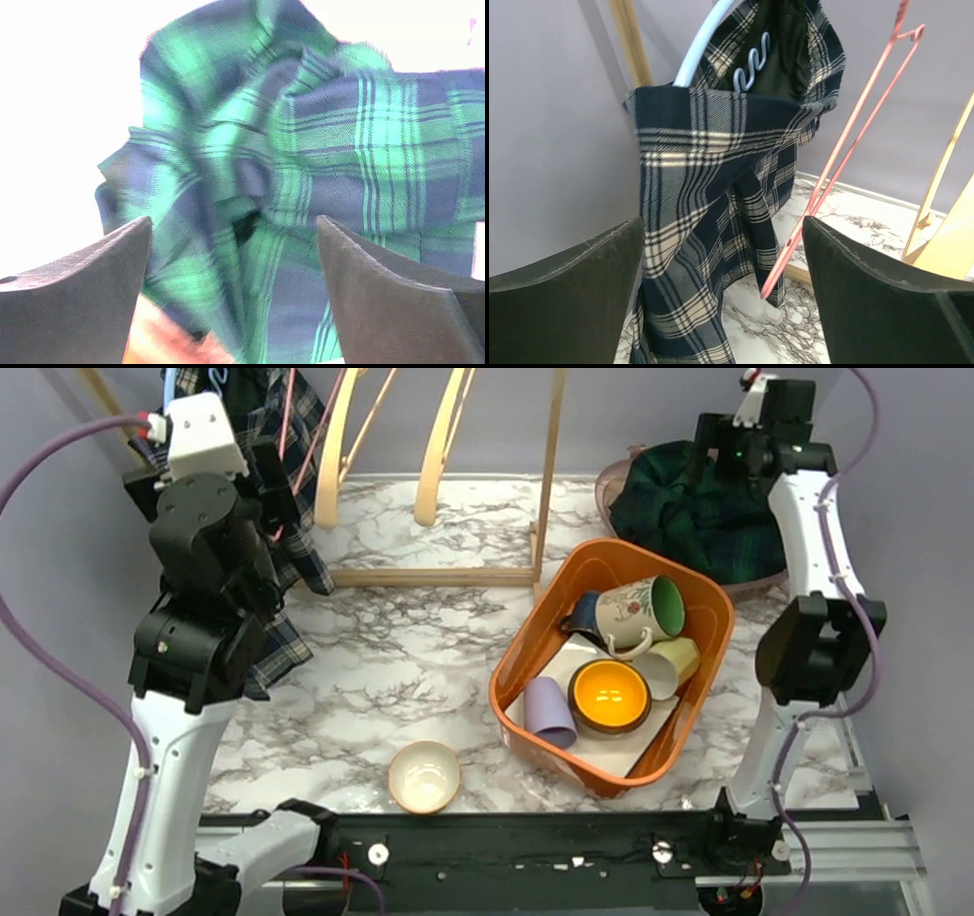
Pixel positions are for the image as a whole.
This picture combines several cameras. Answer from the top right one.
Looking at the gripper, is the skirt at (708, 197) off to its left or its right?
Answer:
left
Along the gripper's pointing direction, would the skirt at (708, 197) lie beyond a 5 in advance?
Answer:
nope
